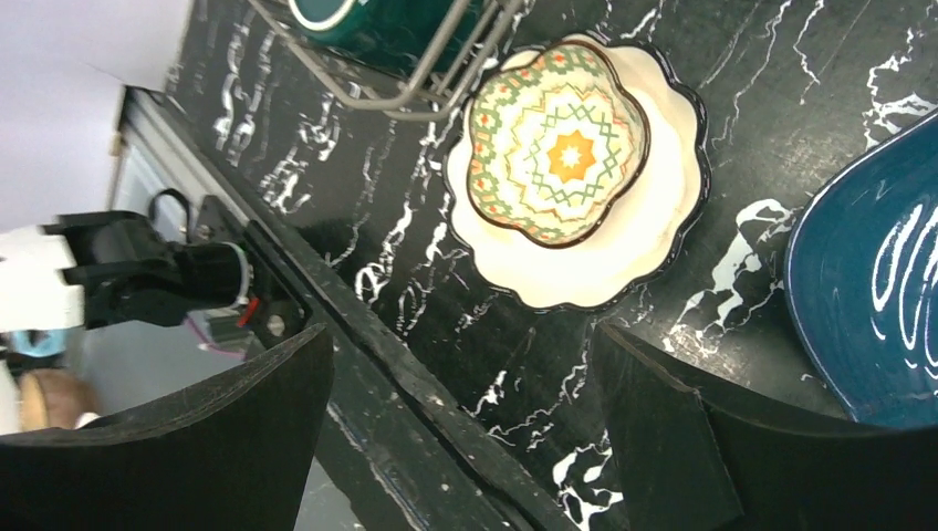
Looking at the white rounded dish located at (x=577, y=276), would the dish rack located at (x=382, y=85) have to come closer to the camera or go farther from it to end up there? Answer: closer
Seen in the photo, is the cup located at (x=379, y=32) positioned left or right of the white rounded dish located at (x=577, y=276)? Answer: left
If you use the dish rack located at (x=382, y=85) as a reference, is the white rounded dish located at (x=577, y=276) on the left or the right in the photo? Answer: right
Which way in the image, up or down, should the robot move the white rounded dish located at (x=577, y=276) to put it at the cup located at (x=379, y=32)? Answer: up
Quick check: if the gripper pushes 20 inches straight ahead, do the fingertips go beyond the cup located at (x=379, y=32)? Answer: yes
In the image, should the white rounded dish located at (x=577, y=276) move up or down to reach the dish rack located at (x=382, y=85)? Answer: up
